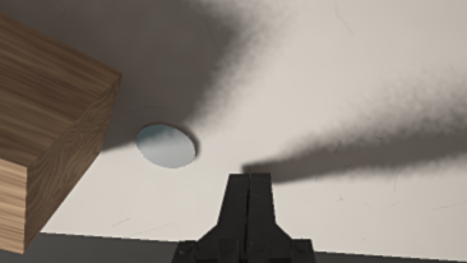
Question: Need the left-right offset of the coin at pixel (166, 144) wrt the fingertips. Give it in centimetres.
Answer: left 3.6 centimetres

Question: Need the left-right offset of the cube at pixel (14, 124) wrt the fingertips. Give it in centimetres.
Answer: left 5.3 centimetres

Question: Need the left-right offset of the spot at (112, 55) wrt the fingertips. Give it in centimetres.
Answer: left 4.5 centimetres

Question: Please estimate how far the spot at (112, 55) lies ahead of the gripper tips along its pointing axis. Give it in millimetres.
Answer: 6 millimetres

